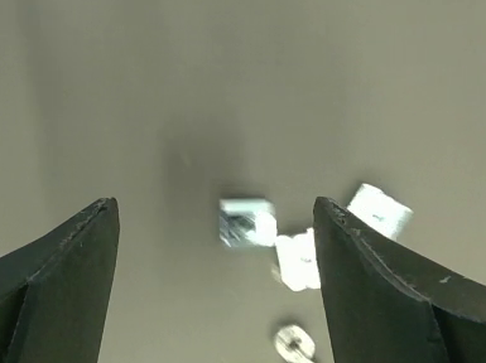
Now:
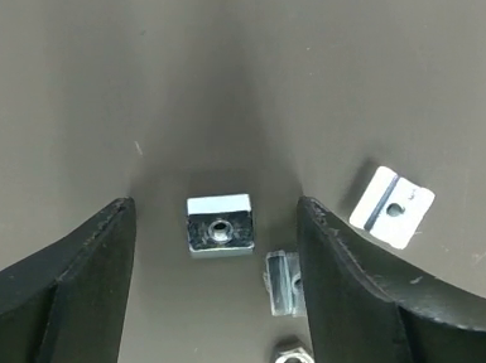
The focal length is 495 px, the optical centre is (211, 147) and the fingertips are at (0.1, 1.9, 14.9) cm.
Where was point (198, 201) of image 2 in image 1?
[229, 202]
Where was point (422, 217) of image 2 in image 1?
[399, 227]
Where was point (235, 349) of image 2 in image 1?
[239, 327]
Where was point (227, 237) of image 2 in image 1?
[252, 232]
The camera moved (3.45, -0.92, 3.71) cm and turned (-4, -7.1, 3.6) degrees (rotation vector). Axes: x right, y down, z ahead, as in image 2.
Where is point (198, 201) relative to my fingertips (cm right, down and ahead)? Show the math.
In image 1: (229, 202)
Lens distortion: small
Without the rotation = (229, 202) rotated by (4, 7.1, -3.6) degrees = (293, 164)
Shift in x = 293 - 198 = 95 px
Pixels from centre = 293 - 211 = 82 px
Depth = (focal length * move right - pixels from centre * move ahead) / shift = (495 * 3.45 - 82 * 3.71) / 95 = (1707.75 - 304.22) / 95 = 1403.53 / 95 = 14.8 cm
Right of the camera = (x - centre x) * depth / focal length = (198 - 211) * 14.8 / 495 = -0.4 cm
Down from the camera = (y - centre y) * depth / focal length = (201 - 147) * 14.8 / 495 = 1.6 cm
From the fingertips = (right, down, depth) - fingertips = (-0.4, 1.6, 14.8) - (0.1, 1.9, 14.9) = (-0.5, -0.3, -0.1) cm
Between the fingers? yes
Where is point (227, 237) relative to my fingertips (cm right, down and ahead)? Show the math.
In image 1: (252, 232)
Lens distortion: small
Without the rotation = (252, 232) rotated by (4, 7.1, -3.6) degrees = (318, 193)
Shift in x = 318 - 227 = 91 px
Pixels from centre = 318 - 211 = 107 px
Depth = (focal length * move right - pixels from centre * move ahead) / shift = (495 * 3.45 - 107 * 3.71) / 91 = (1707.75 - 396.97) / 91 = 1310.78 / 91 = 14.4 cm
Right of the camera = (x - centre x) * depth / focal length = (227 - 211) * 14.4 / 495 = 0.5 cm
Down from the camera = (y - centre y) * depth / focal length = (237 - 147) * 14.4 / 495 = 2.6 cm
From the fingertips = (right, down, depth) - fingertips = (0.5, 2.6, 14.4) - (0.1, 1.9, 14.9) = (0.4, 0.7, -0.5) cm
Between the fingers? yes
